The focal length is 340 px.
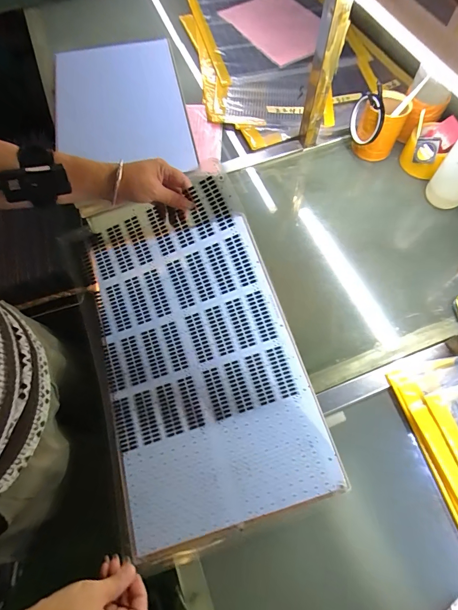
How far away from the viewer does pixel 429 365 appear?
528 millimetres

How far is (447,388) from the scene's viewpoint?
1.669 feet

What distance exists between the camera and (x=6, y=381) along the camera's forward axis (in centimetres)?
34.6

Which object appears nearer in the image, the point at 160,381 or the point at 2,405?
the point at 2,405

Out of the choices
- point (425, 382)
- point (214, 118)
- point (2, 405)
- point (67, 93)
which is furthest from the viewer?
point (67, 93)

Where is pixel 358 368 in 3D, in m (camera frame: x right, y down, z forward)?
(0.201, 0.100, 0.530)

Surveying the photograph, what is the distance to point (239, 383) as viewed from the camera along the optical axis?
1.672ft

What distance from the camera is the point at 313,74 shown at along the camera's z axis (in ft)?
2.391

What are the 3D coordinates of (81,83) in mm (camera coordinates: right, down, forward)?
(-363, -545, 835)

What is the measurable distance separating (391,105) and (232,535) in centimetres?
76.5

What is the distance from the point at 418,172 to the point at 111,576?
32.20 inches

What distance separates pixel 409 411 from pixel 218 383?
28.2cm

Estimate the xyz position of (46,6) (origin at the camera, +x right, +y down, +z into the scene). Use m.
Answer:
(-0.591, -0.967, 1.101)

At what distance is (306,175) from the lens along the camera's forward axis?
694 mm

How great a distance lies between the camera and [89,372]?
2.374ft

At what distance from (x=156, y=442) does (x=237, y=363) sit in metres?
0.162

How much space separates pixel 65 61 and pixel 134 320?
0.702 m

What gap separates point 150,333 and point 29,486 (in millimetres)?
245

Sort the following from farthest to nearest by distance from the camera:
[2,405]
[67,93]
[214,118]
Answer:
1. [67,93]
2. [214,118]
3. [2,405]

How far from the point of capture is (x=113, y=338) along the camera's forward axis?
1.752 ft

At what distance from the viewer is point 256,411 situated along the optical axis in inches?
19.54

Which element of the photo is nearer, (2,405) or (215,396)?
(2,405)
